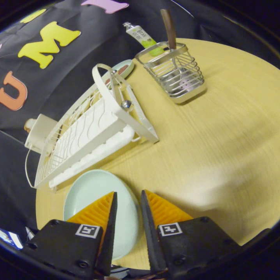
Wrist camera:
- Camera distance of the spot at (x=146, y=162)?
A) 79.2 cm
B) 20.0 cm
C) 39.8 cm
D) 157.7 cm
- B
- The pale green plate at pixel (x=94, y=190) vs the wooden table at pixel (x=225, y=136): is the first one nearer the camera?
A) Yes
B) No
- B
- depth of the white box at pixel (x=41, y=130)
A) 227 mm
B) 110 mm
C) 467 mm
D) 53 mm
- C
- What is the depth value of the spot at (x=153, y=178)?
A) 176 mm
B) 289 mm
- A
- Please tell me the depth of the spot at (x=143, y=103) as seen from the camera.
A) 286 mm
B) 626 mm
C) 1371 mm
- A
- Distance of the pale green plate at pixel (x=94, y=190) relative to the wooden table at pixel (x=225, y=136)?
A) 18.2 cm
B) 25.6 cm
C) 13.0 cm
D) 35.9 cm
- B
